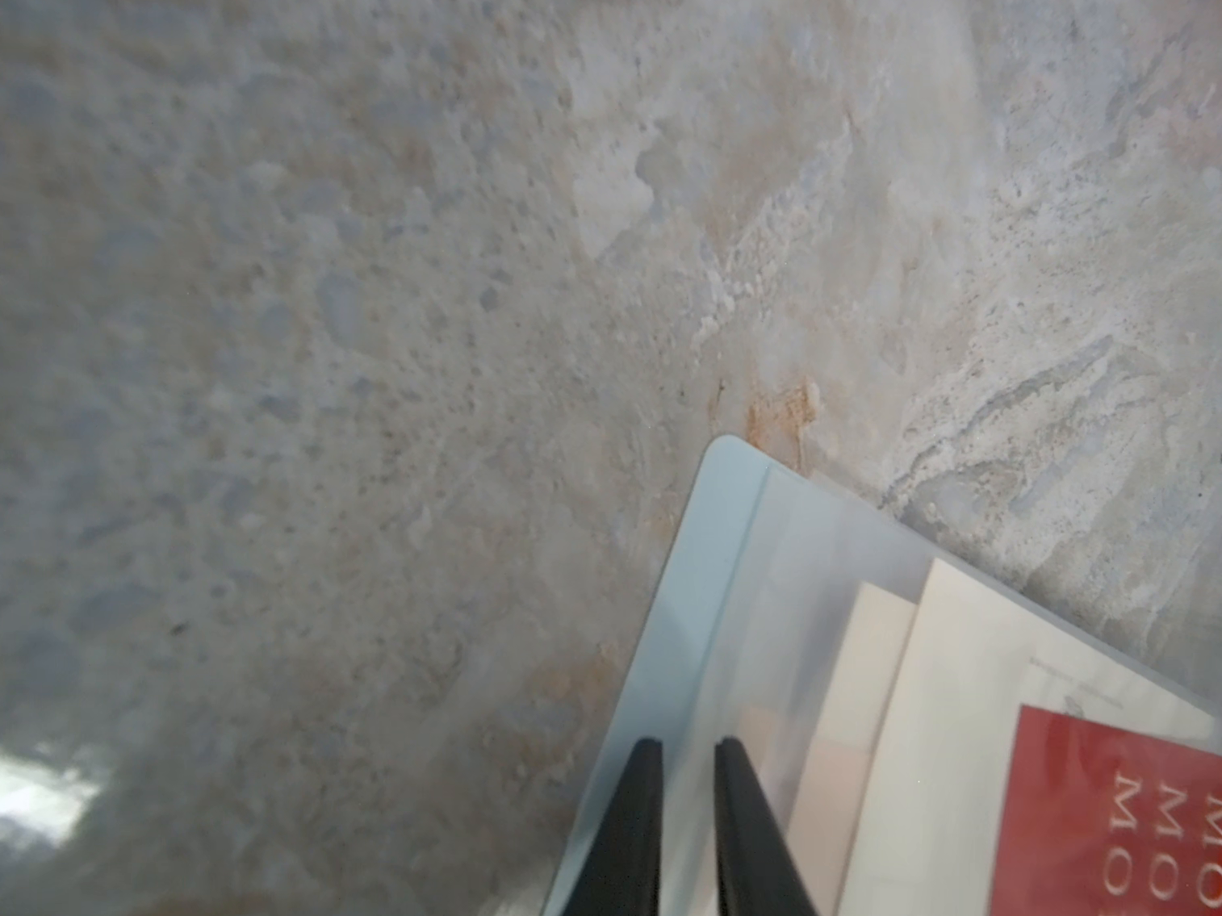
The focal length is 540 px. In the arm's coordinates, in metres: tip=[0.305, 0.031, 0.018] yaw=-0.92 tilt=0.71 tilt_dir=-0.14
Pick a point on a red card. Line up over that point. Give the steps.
Red card: at (1139, 824)
Where the gripper would land: (675, 744)
Error right in the image ≈ 0.138 m
Error up in the image ≈ -0.048 m
Image right, in the arm's axes = (cos(yaw), sin(yaw)) = (cos(-0.92), sin(-0.92)) = (0.606, -0.796)
Image up, in the arm's axes = (-sin(yaw), cos(yaw)) = (0.796, 0.606)
Move = error right × image right + error up × image up = 0.138 × (0.606, -0.796) + (-0.048) × (0.796, 0.606) = (0.045, -0.139) m
Goal = tip + move = (0.305, 0.031) + (0.045, -0.139) = (0.350, -0.108) m
Length of the move = √(0.045² + (-0.139)²) = 0.146 m
Lined up to begin with (within 0.02 m)? 0.146 ≥ 0.02, so no
